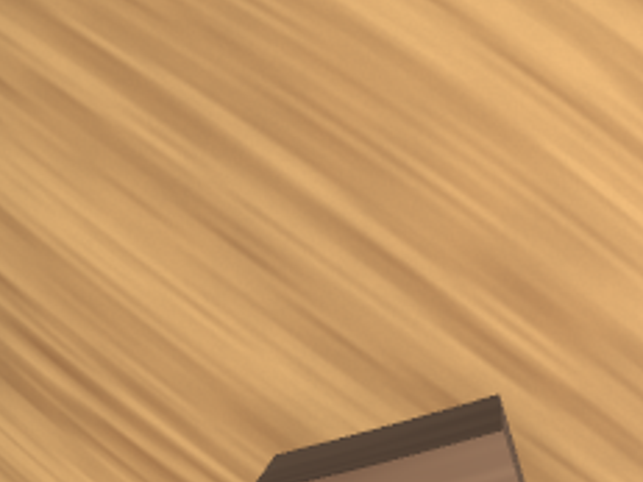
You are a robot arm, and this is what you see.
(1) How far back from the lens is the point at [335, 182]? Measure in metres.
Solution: 0.130 metres.
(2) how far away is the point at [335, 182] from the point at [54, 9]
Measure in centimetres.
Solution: 7.8 centimetres.
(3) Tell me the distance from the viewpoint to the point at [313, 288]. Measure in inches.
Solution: 5.2 inches.
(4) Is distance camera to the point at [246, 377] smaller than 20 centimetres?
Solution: Yes.
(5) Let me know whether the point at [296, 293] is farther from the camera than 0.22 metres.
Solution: No.
